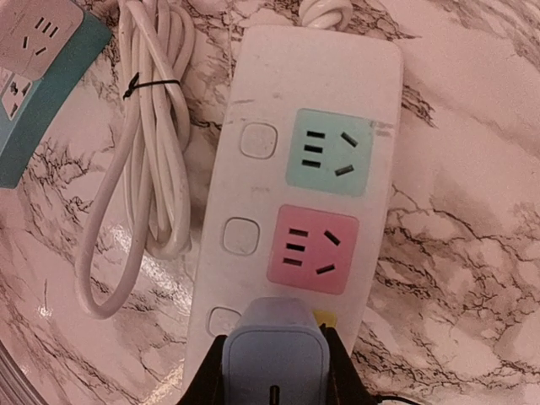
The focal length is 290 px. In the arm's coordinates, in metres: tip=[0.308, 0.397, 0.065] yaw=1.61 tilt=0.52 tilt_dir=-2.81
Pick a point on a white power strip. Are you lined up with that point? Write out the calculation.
White power strip: at (295, 219)
Going straight down, the gripper lands at: (266, 348)
Error right in the image ≈ 0.009 m
Error up in the image ≈ 0.046 m
Image right, in the arm's axes = (cos(yaw), sin(yaw)) = (cos(1.61), sin(1.61)) = (-0.039, 0.999)
Image up, in the arm's axes = (-sin(yaw), cos(yaw)) = (-0.999, -0.039)
Move = error right · image right + error up · image up = 0.009 · (-0.039, 0.999) + 0.046 · (-0.999, -0.039) = (-0.046, 0.007) m
New position = tip + move = (0.308, 0.397) + (-0.046, 0.007) = (0.262, 0.404) m
Length of the move = √((-0.046)² + 0.007²) = 0.047 m
Lined up (within 0.02 m)? 0.047 ≥ 0.02, so no
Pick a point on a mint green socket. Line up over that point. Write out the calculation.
Mint green socket: at (332, 143)
Going straight down, the gripper lands at: (266, 348)
Error right in the image ≈ 0.025 m
Error up in the image ≈ 0.076 m
Image right, in the arm's axes = (cos(yaw), sin(yaw)) = (cos(1.61), sin(1.61)) = (-0.039, 0.999)
Image up, in the arm's axes = (-sin(yaw), cos(yaw)) = (-0.999, -0.039)
Move = error right · image right + error up · image up = 0.025 · (-0.039, 0.999) + 0.076 · (-0.999, -0.039) = (-0.077, 0.022) m
New position = tip + move = (0.308, 0.397) + (-0.077, 0.022) = (0.231, 0.419) m
Length of the move = √((-0.077)² + 0.022²) = 0.080 m
Lined up to begin with (within 0.02 m)? 0.080 ≥ 0.02, so no
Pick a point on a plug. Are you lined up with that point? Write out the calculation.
Plug: at (36, 27)
Going straight down, the gripper lands at: (266, 348)
Error right in the image ≈ -0.132 m
Error up in the image ≈ 0.155 m
Image right, in the arm's axes = (cos(yaw), sin(yaw)) = (cos(1.61), sin(1.61)) = (-0.039, 0.999)
Image up, in the arm's axes = (-sin(yaw), cos(yaw)) = (-0.999, -0.039)
Move = error right · image right + error up · image up = -0.132 · (-0.039, 0.999) + 0.155 · (-0.999, -0.039) = (-0.150, -0.138) m
New position = tip + move = (0.308, 0.397) + (-0.150, -0.138) = (0.158, 0.259) m
Length of the move = √((-0.150)² + (-0.138)²) = 0.204 m
Lined up (within 0.02 m)? 0.204 ≥ 0.02, so no
